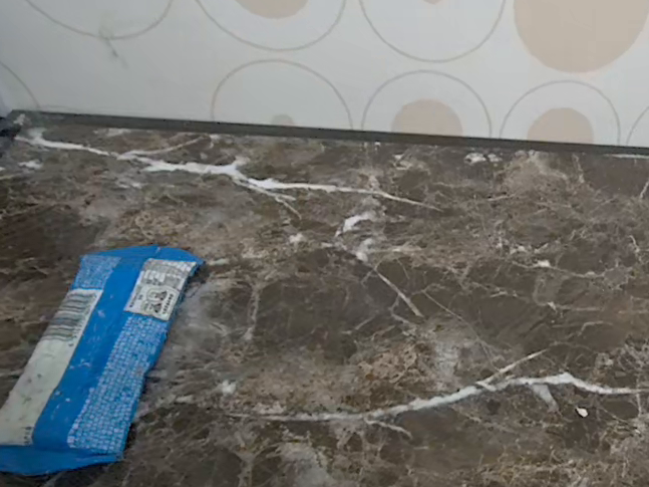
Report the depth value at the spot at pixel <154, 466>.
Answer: 36.4 centimetres
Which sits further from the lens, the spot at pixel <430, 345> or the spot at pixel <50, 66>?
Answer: The spot at pixel <50, 66>
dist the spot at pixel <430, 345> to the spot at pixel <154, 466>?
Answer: 14.3 centimetres
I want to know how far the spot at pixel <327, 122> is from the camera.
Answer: 56.3 centimetres
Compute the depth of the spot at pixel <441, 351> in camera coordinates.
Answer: 38.9 centimetres
